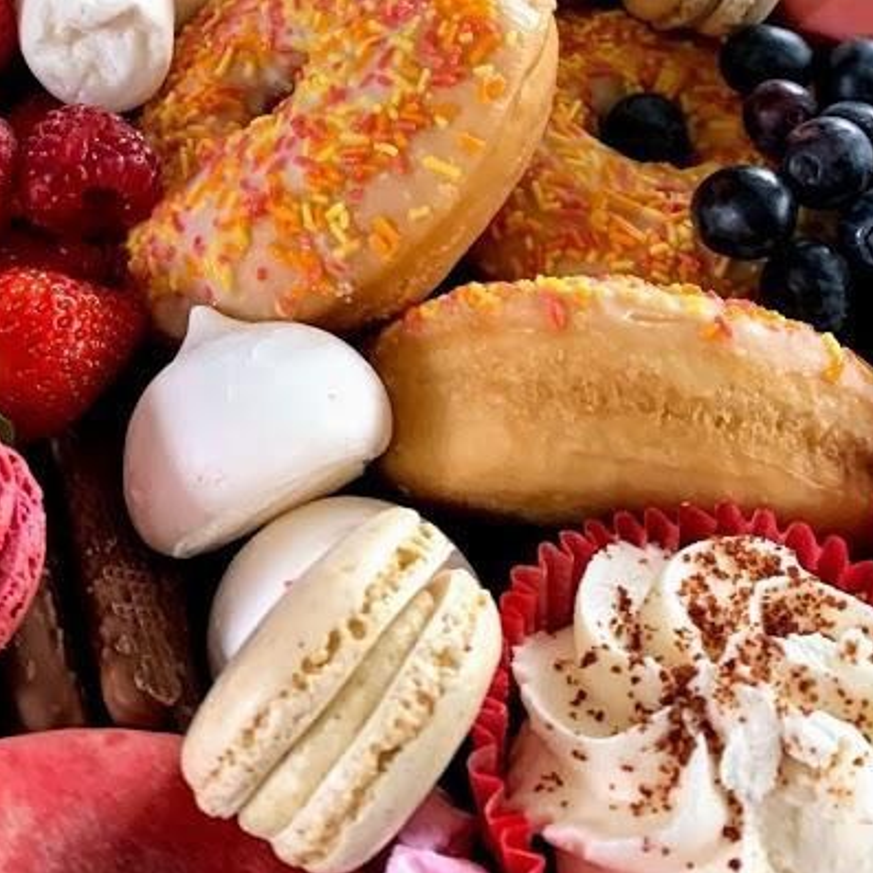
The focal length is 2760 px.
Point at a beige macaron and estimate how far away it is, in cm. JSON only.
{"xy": [346, 698], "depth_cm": 34.5}
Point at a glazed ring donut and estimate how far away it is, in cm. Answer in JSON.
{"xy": [346, 119], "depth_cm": 42.0}
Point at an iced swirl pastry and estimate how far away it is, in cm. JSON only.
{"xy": [739, 770], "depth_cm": 35.7}
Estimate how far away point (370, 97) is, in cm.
42.0
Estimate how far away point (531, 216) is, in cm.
43.8
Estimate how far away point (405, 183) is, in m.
0.413
